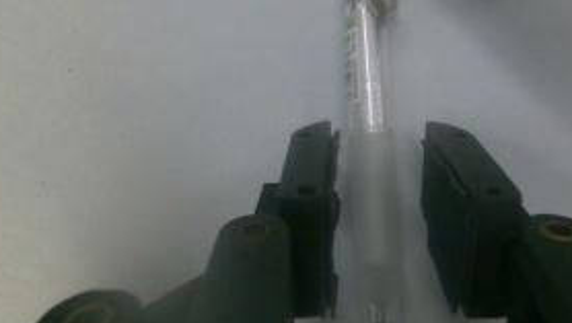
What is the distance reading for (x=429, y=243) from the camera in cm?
10.6

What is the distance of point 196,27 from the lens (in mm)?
131

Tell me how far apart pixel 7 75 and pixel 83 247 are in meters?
0.058

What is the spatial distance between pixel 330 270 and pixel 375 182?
0.108ft

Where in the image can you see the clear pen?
(367,91)

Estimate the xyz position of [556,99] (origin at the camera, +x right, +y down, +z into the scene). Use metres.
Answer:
(0.071, -0.016, 0.109)

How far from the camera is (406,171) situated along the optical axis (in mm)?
113

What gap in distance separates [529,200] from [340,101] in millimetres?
54

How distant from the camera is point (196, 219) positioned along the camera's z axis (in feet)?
0.396

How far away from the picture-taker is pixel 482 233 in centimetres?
6.8

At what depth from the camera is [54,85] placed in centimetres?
13.6

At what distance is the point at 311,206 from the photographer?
73 mm

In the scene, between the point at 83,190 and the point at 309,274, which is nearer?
the point at 309,274

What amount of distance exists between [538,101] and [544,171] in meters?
0.019

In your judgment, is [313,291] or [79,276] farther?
[79,276]

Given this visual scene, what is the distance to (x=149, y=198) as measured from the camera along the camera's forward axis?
124 millimetres

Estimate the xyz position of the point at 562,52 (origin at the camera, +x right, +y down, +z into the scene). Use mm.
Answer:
(74, -29, 111)
